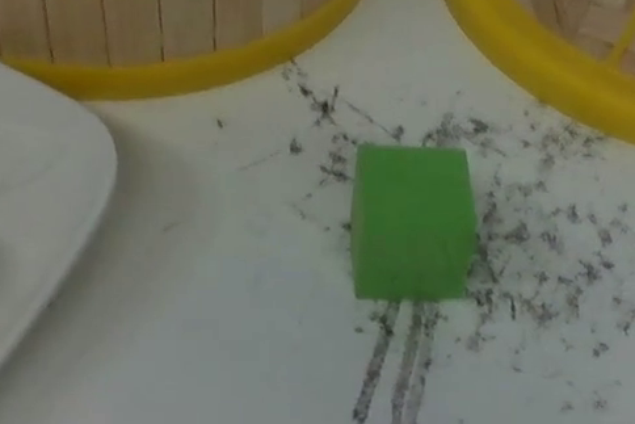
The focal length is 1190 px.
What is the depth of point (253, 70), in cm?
43.4
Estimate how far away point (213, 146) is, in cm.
41.1
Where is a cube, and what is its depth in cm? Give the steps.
Pixel: (415, 205)
Opposite edges: (413, 147), (413, 299)
Size in pixels = 299 − 147 = 152 px
Actual size ≈ 4.8 cm
Distance from the camera = focal length × actual size ÷ size in pixels = 1190 × 4.8 ÷ 152 = 37.6 cm
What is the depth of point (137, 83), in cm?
41.5
